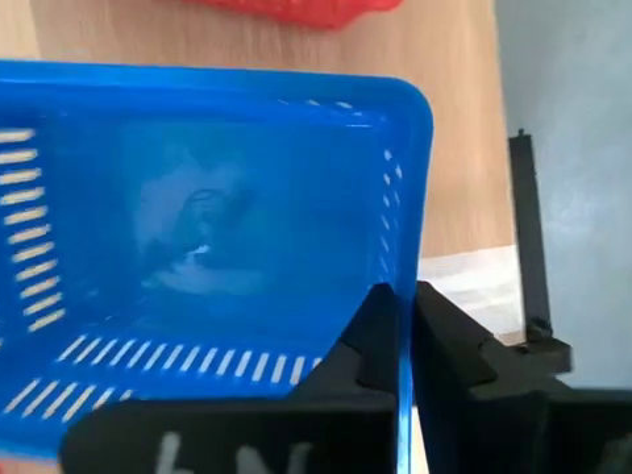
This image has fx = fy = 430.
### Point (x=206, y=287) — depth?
approximately 198 millimetres

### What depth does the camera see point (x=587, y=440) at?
approximately 34 millimetres

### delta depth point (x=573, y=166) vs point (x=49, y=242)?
approximately 815 millimetres

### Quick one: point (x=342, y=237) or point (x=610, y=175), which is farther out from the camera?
point (x=610, y=175)

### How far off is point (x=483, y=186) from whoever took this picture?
approximately 192 millimetres

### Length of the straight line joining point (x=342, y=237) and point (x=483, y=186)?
approximately 71 millimetres

